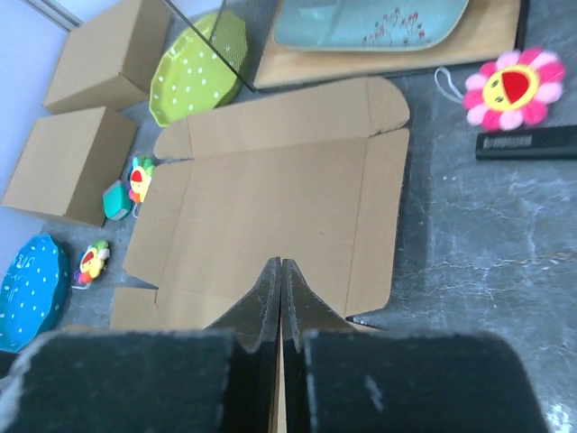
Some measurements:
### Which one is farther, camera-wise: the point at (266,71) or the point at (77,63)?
point at (77,63)

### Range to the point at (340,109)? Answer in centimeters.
37.1

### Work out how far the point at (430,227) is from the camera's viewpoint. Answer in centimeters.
30.0

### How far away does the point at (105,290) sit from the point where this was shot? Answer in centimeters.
50.9

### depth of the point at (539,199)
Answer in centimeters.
26.5

